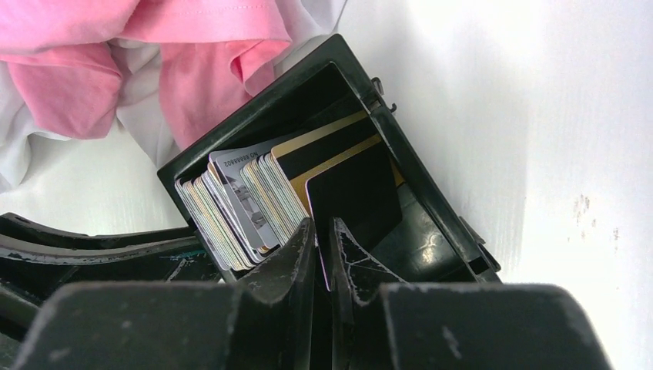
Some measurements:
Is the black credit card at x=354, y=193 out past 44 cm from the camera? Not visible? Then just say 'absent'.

no

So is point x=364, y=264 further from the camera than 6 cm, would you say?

yes

